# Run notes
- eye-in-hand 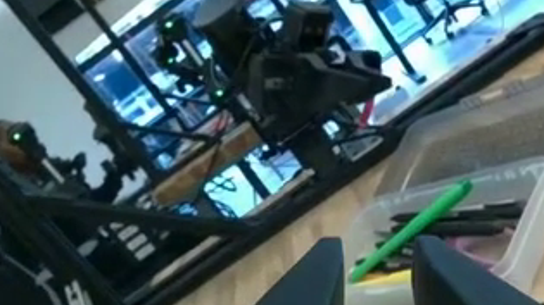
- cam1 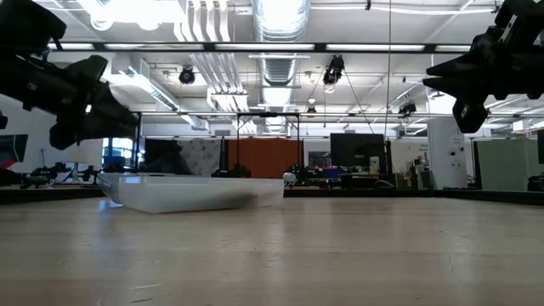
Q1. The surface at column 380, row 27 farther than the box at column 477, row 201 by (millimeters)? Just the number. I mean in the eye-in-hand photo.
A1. 3770

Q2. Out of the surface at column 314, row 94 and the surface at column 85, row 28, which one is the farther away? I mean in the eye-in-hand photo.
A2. surface at column 85, row 28

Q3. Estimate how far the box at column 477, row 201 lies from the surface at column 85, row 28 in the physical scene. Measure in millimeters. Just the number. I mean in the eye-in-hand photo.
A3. 4216

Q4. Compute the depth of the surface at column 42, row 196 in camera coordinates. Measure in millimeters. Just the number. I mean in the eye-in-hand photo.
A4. 769

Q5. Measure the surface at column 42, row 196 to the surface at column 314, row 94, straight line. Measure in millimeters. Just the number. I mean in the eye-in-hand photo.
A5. 403

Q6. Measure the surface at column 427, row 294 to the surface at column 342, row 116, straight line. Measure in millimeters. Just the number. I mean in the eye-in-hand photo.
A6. 680

